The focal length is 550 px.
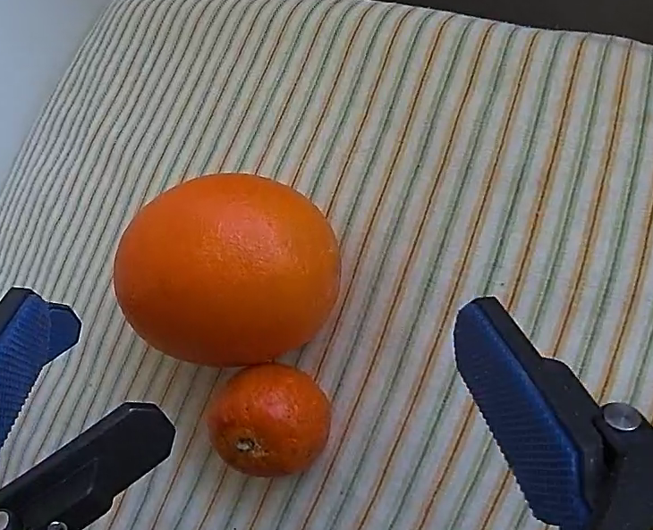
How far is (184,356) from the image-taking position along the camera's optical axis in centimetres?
16.4

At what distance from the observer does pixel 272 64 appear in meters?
0.23

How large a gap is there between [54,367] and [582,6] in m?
0.44

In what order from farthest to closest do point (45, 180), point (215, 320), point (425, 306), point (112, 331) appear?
point (45, 180), point (112, 331), point (425, 306), point (215, 320)

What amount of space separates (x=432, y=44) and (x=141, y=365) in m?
0.17

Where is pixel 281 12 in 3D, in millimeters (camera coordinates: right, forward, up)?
(-19, 233, 116)

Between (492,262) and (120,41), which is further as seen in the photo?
(120,41)

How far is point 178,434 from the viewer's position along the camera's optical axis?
200mm

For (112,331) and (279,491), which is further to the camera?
(112,331)

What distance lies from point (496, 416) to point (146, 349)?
0.520 ft

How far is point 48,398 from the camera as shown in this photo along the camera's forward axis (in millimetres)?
231

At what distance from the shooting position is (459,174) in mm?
182

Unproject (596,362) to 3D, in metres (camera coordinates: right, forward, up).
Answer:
(0.082, 0.151, -0.033)

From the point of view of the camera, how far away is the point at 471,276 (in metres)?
0.17

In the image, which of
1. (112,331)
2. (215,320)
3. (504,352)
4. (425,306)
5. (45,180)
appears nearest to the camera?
(504,352)

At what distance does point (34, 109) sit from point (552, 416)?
32.8cm

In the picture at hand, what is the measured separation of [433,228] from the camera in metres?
0.18

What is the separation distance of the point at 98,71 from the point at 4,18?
0.227 feet

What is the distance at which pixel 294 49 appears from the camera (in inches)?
8.82

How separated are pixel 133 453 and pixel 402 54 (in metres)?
0.17

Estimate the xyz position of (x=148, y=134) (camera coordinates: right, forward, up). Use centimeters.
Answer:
(-8.5, 24.8, 6.2)

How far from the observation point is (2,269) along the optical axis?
0.882 ft

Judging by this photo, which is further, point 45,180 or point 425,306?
point 45,180
